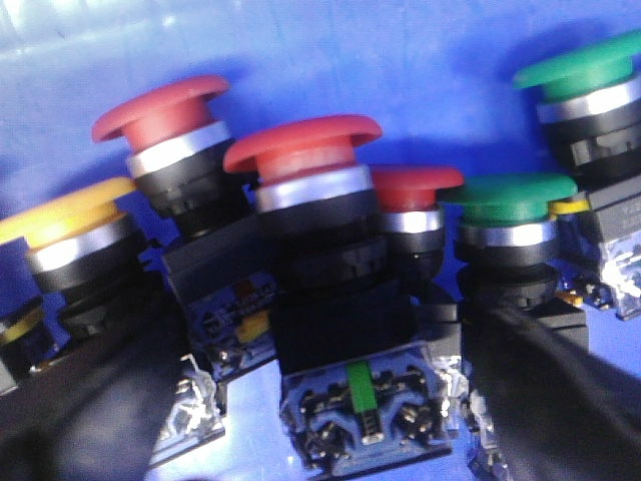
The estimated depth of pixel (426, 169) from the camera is 13.2 cm.
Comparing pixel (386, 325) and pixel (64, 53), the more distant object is pixel (64, 53).
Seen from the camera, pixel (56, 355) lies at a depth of 12.8 cm.
